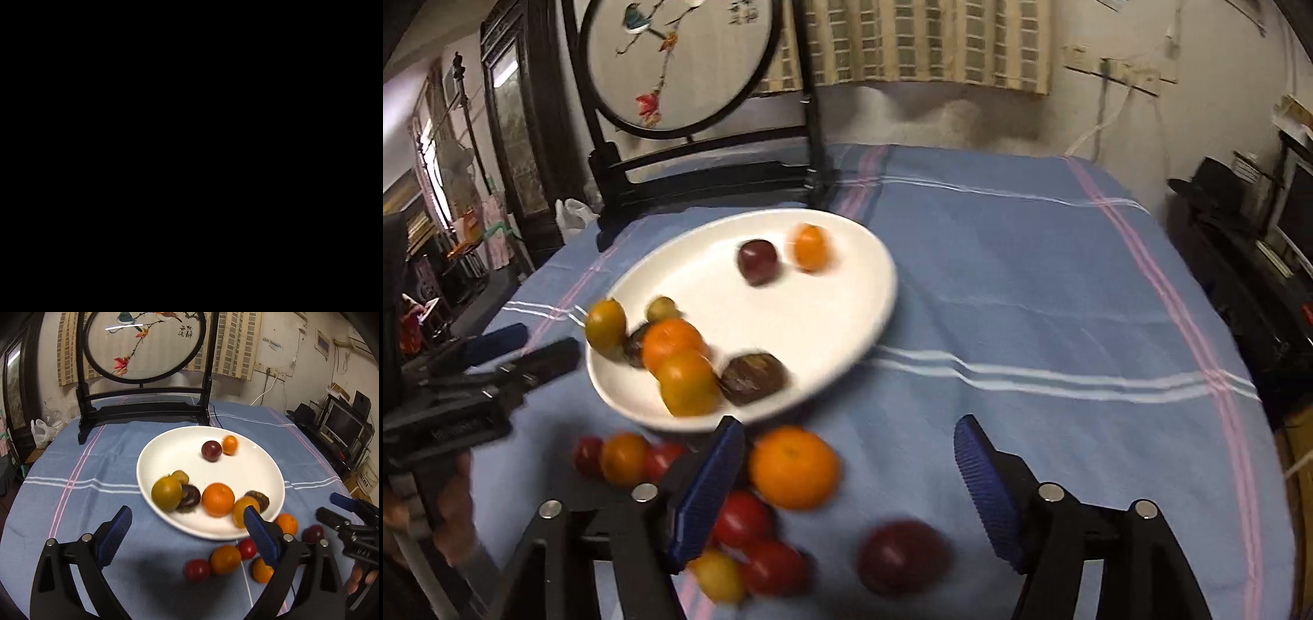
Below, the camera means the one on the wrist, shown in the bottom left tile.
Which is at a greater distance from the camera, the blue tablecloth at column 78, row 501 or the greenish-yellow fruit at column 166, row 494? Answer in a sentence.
The blue tablecloth is the farther one.
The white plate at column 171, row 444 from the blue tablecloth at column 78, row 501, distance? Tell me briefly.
Roughly 8.2 inches in a straight line.
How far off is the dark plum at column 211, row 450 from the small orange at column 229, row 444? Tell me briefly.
Just about 2.0 inches.
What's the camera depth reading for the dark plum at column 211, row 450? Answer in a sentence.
The dark plum at column 211, row 450 sits about 10.4 inches away.
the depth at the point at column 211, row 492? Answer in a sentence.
The depth is 7.1 inches.
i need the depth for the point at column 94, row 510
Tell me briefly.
Roughly 7.2 inches from the viewpoint.
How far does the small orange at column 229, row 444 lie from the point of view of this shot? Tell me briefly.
Somewhere near 11.2 inches.
